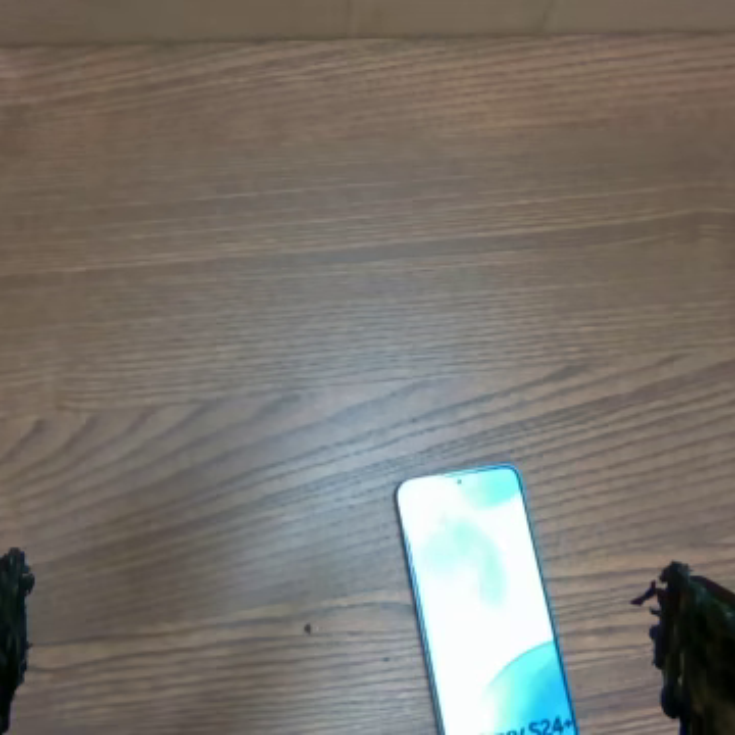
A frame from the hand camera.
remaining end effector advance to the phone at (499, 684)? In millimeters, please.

179 mm

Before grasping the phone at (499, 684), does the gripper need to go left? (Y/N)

N

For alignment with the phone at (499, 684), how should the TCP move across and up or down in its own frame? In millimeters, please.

83 mm to the right / 244 mm down

